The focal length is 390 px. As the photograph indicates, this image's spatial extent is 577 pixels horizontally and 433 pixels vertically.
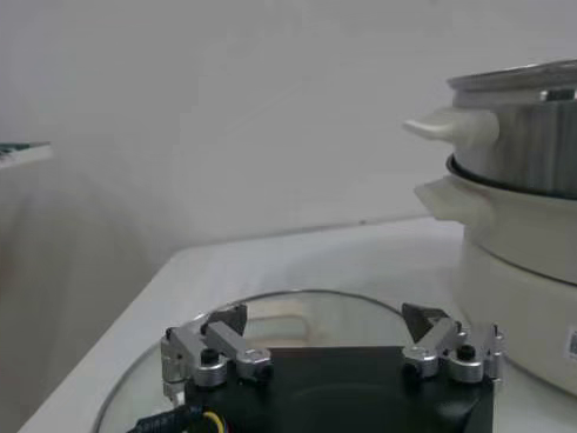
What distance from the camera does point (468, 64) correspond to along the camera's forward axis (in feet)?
1.900

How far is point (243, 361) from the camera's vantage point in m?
0.152

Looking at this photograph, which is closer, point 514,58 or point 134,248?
point 514,58

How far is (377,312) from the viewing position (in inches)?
15.59

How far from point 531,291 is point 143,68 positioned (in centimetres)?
62.1

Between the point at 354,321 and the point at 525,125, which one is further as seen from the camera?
the point at 354,321

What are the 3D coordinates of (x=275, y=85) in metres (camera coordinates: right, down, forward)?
(-0.020, -0.208, 0.621)

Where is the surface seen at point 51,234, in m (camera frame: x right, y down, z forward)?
(-0.450, 0.035, 0.747)

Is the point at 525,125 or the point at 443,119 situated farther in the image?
the point at 443,119

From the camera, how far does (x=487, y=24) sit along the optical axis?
22.02 inches

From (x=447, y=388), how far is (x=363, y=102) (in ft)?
1.758

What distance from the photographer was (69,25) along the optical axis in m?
0.626

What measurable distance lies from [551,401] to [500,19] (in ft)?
1.724

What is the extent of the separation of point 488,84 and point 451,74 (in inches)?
14.54

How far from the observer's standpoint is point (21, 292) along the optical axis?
0.796 m

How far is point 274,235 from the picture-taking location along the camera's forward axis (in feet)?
2.295

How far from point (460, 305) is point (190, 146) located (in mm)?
490

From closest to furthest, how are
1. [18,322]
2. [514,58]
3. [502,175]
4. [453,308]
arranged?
1. [502,175]
2. [453,308]
3. [514,58]
4. [18,322]

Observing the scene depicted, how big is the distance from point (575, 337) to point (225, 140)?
21.62 inches

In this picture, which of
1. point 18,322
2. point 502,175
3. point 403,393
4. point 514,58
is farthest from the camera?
point 18,322

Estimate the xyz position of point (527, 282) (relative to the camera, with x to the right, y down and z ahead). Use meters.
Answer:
(0.161, 0.045, 0.254)

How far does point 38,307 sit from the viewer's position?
0.805 meters

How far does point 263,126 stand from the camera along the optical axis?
0.642 meters
